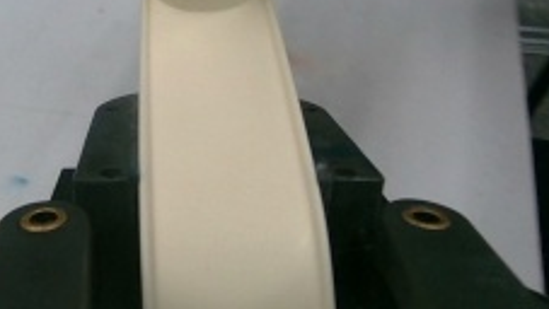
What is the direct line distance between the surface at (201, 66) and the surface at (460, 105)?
8.0 inches
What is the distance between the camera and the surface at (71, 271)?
2.5 inches
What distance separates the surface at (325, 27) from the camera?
12.0 inches
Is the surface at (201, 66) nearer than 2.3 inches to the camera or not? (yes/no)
no
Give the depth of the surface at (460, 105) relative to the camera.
10.7 inches
